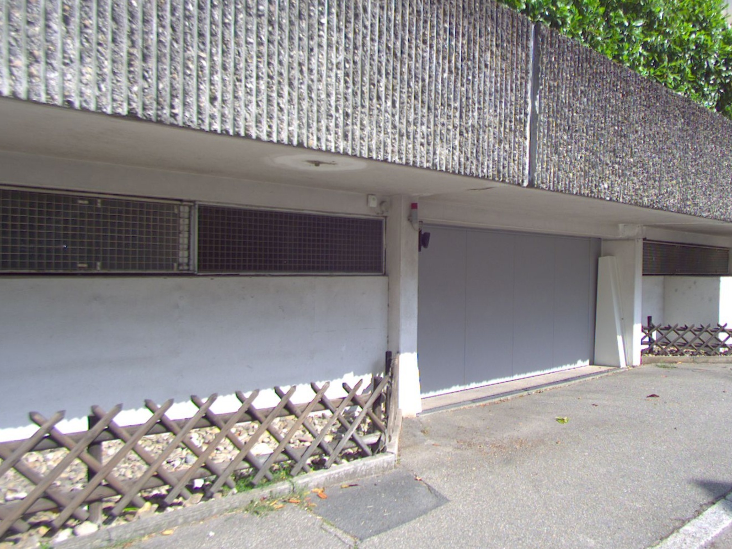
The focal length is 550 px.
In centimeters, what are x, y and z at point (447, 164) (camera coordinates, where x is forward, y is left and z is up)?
(386, -59, 76)

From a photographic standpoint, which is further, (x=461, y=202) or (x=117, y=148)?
(x=461, y=202)

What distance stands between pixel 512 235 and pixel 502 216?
812mm

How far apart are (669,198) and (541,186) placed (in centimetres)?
238

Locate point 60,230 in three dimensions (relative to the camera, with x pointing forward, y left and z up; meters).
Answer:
(4.13, 2.18, 0.30)

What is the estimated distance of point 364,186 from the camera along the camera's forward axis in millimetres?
5229

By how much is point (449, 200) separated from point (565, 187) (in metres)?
1.62

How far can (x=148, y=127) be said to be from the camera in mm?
2976

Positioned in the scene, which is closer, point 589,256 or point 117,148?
point 117,148

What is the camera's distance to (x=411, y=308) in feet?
18.8

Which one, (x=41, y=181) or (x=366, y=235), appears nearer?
(x=41, y=181)

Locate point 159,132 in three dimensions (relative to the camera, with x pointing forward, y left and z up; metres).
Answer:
(3.09, 1.12, 0.75)

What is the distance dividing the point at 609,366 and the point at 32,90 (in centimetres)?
845

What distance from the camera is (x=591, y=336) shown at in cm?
892

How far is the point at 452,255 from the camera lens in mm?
6913

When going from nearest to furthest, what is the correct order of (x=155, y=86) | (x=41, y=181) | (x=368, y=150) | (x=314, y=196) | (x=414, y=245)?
(x=155, y=86), (x=368, y=150), (x=41, y=181), (x=314, y=196), (x=414, y=245)

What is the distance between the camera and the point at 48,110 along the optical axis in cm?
269

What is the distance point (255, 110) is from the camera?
2996 mm

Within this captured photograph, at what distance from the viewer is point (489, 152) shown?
4.11 meters

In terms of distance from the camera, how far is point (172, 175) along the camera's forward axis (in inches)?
177

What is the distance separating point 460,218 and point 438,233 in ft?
1.38

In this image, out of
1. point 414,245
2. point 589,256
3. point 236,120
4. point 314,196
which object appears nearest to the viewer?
point 236,120

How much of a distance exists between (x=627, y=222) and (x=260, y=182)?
254 inches
